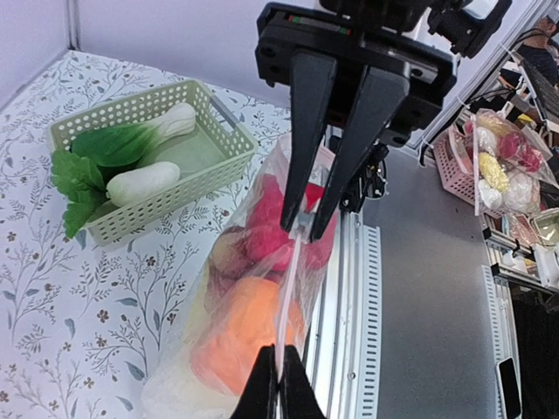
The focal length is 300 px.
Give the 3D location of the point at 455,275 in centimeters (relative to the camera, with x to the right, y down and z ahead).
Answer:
(39.2, 15.4, 56.2)

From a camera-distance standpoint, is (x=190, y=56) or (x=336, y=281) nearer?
(x=336, y=281)

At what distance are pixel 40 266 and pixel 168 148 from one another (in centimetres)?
29.4

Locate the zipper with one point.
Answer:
(293, 279)

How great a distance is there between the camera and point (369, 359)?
407 millimetres

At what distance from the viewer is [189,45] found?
63.0cm

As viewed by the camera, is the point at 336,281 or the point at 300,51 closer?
the point at 300,51

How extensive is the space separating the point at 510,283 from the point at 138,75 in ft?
3.58

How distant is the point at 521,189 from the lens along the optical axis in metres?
0.59

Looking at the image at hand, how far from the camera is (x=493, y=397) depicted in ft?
1.37

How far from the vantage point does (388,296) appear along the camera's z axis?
1.583ft

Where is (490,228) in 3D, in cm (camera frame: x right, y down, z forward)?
(58.2, 6.2, 66.7)

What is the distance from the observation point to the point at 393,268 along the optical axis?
0.52 meters

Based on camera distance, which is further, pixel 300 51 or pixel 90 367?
pixel 90 367

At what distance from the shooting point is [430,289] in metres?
0.52

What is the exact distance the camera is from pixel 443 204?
678 mm

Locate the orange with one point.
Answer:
(244,336)

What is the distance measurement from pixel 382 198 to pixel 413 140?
26.4cm

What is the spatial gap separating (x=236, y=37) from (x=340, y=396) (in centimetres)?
72.8
